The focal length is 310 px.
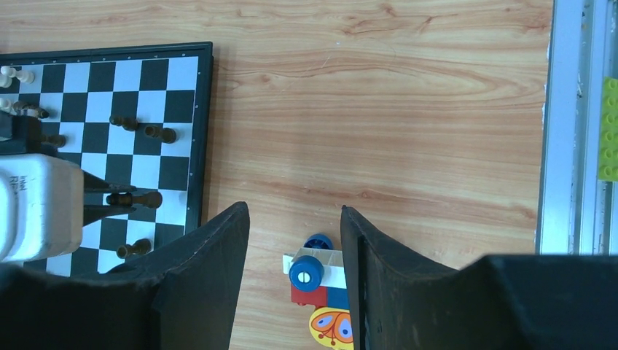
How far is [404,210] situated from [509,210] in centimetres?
8.9

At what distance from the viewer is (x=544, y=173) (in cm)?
26.7

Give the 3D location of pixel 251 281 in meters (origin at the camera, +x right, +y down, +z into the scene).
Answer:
(-0.057, 0.112, 0.323)

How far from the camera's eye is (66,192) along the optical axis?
130 mm

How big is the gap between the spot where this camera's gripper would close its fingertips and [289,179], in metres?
0.171

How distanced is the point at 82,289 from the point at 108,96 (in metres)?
0.381

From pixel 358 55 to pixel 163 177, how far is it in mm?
238

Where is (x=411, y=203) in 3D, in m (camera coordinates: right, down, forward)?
(0.098, 0.028, 0.291)

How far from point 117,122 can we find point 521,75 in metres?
0.390

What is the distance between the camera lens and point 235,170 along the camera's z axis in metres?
0.334

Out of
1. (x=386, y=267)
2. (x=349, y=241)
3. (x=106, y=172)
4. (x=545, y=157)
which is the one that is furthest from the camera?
(x=106, y=172)

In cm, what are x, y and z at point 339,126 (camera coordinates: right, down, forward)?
(3.4, -4.6, 31.1)

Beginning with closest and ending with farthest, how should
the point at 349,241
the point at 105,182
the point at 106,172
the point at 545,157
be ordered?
the point at 349,241 → the point at 105,182 → the point at 545,157 → the point at 106,172

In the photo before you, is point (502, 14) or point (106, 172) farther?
point (106, 172)

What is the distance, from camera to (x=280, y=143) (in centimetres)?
32.4

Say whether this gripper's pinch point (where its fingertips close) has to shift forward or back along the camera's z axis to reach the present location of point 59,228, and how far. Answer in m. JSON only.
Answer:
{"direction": "back", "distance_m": 0.025}

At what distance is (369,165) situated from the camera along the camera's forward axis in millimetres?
302

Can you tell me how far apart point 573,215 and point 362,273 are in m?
0.274

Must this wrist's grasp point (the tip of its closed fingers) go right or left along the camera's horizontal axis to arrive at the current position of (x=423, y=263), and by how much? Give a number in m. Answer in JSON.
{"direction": "right", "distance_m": 0.034}

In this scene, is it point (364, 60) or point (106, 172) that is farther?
point (106, 172)

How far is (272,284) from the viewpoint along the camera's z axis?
1.042ft

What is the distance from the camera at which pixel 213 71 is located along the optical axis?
0.347 m

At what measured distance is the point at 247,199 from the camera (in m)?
0.329

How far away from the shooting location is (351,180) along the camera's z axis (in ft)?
1.001

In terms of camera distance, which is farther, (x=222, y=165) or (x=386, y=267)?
(x=222, y=165)

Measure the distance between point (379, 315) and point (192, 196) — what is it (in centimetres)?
28.5

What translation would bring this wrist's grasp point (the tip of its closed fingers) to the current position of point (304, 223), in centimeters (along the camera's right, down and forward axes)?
(0.4, 3.2, 16.4)
